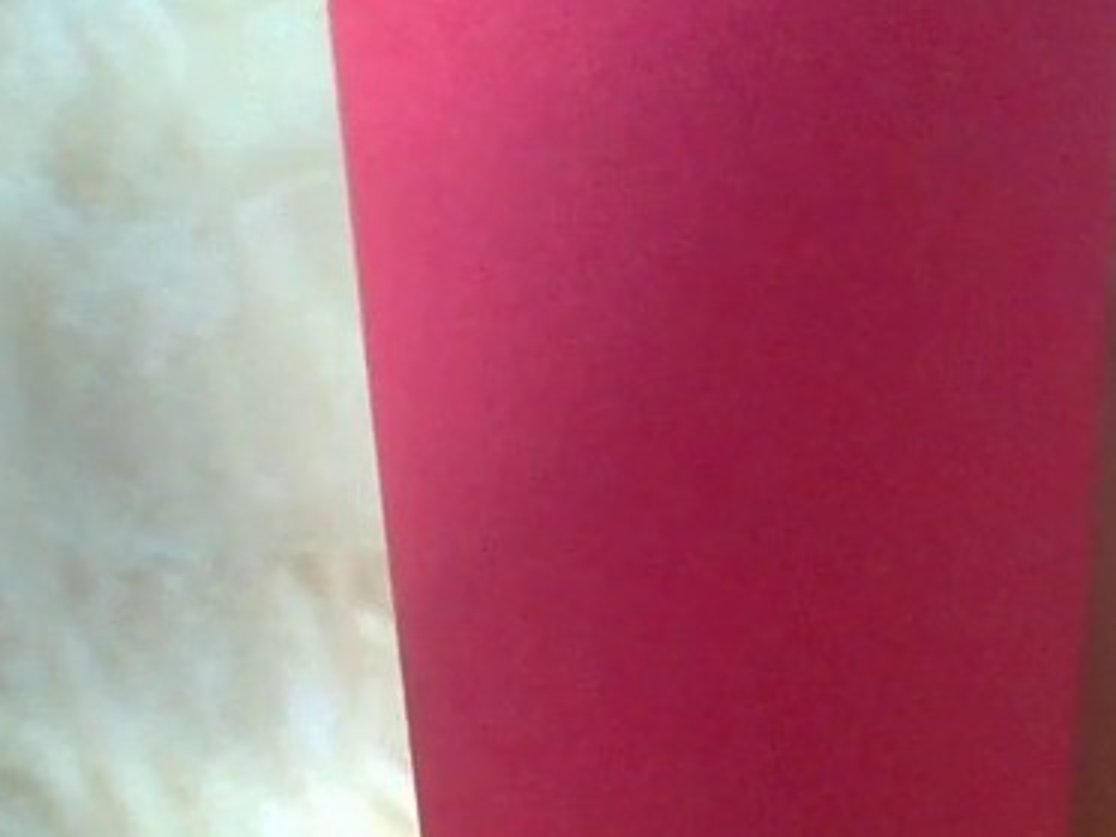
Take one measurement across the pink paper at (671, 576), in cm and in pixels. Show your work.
Physical size ≈ 4.2 cm
Opposite edges: (394, 576), (1084, 576)
Size in the image = 1084 - 394 = 690 px
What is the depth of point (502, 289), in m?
0.06
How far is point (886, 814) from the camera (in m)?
0.07
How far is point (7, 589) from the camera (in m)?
0.26
